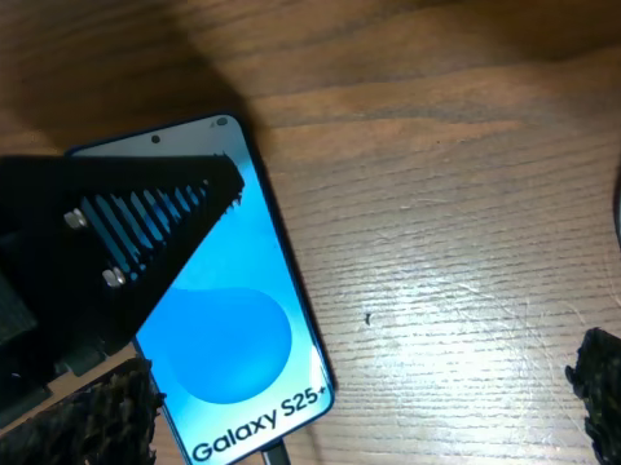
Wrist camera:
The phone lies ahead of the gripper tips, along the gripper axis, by 8 centimeters.
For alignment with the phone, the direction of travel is left.
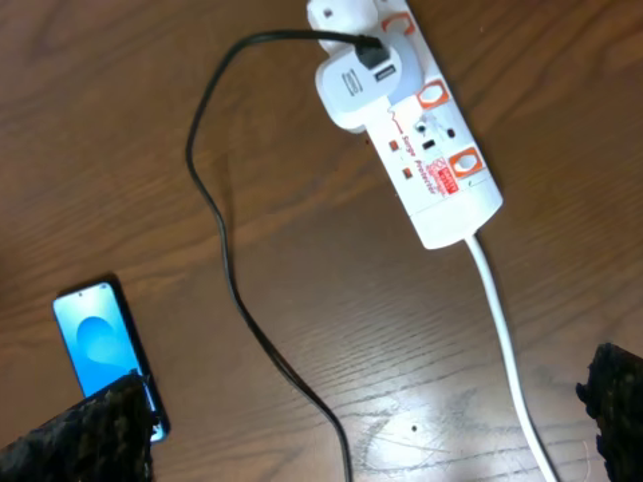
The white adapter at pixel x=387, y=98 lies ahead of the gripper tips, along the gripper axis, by 22 centimeters.
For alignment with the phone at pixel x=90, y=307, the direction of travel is left.
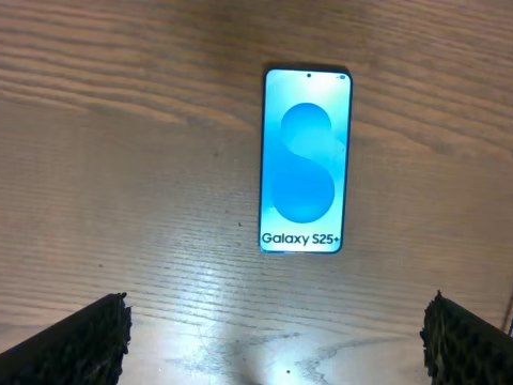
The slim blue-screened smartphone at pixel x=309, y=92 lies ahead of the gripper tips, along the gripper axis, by 23 centimeters.
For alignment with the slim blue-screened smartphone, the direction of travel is right.
